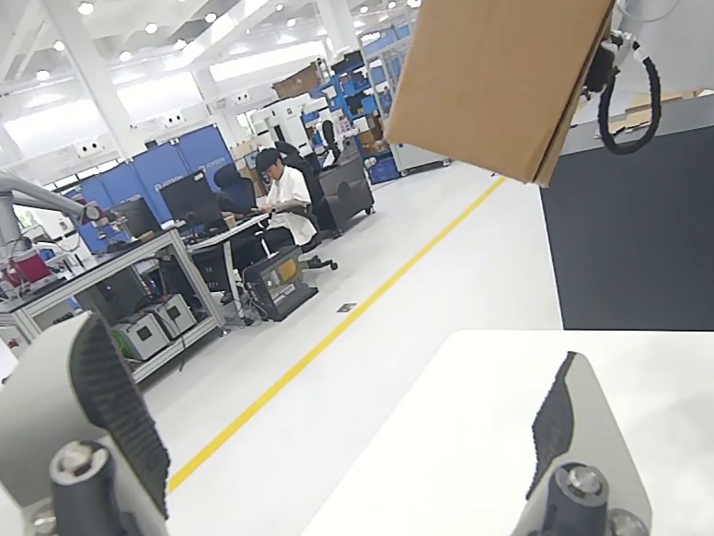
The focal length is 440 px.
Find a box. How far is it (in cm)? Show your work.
Position in the image: (501, 52)
Edges: (412, 39), (581, 88)
Size in the image = √((581 − 412)² + (88 − 39)²) = 176 px
Physical size ≈ 7.7 cm
Distance from the camera = focal length × physical size ÷ size in the image = 440 × 7.7 ÷ 176 = 19.2 cm
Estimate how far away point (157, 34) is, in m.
6.56
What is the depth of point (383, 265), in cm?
348.0
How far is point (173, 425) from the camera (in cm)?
255.0
